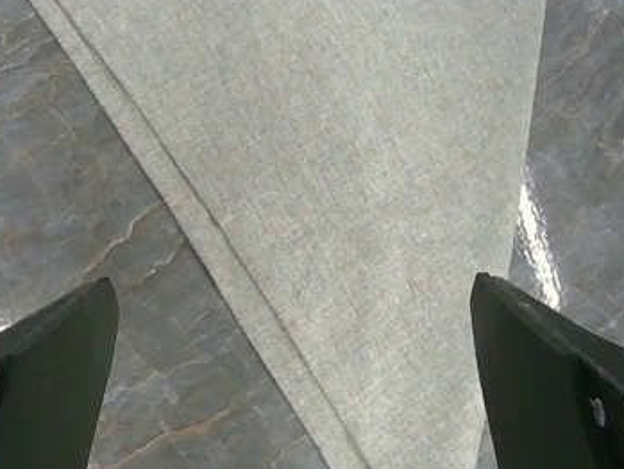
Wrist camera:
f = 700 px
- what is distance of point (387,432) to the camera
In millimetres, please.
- Point (387,432) is at a depth of 354 mm.
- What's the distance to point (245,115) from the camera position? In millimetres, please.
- Measured from the camera, point (245,115) is 345 mm away.
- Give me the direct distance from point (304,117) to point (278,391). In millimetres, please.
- Point (304,117) and point (278,391) are 136 mm apart.
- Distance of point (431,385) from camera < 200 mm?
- no
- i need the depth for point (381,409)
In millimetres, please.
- By my estimate, point (381,409) is 355 mm from the camera.
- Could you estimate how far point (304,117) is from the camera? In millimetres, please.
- From where the picture was taken, point (304,117) is about 354 mm away.
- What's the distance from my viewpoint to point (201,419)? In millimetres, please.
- The distance between the lens and point (201,419) is 332 mm.
